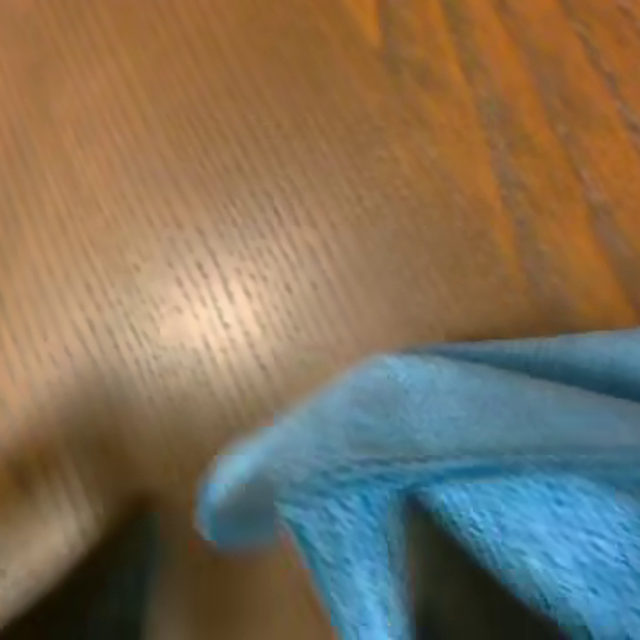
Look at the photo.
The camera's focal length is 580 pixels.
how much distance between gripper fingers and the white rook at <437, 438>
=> White rook not visible.
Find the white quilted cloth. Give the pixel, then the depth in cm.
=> No white quilted cloth in view.
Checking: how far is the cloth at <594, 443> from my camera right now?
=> 13.7 centimeters.
